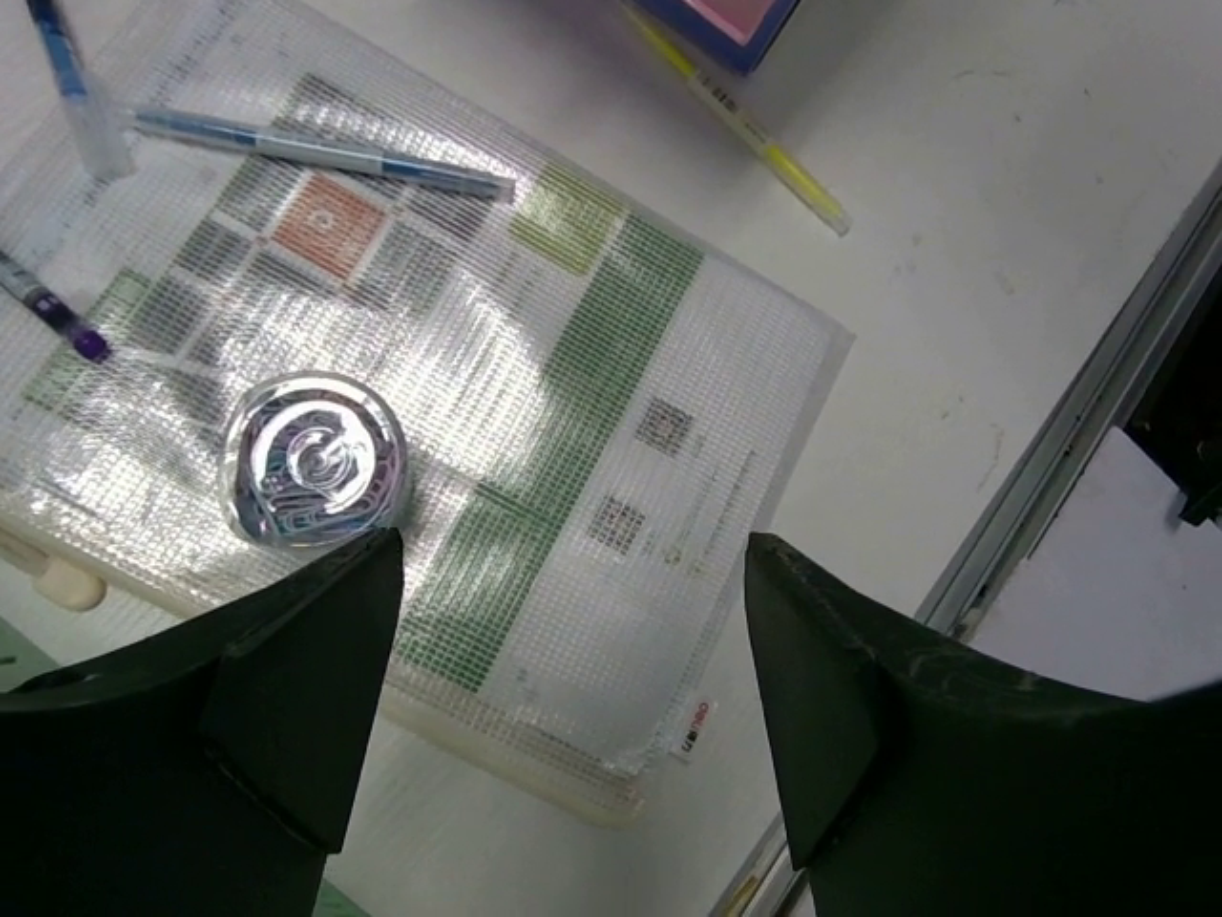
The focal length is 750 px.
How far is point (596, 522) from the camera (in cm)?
30.4
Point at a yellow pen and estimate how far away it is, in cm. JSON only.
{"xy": [707, 90], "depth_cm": 34.5}
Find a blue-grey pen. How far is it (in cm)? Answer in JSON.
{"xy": [86, 335], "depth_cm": 26.7}
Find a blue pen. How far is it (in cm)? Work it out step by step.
Location: (163, 123)
Endpoints: (128, 115), (514, 189)
Size in pixels = sqrt((514 - 128)^2 + (189 - 115)^2) = 393 px
Physical size ≈ 15.3 cm
Distance from the camera = focal length * physical size / size in pixels = 750 * 15.3 / 393 = 29.2 cm
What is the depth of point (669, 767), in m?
0.295
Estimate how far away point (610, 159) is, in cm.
33.3
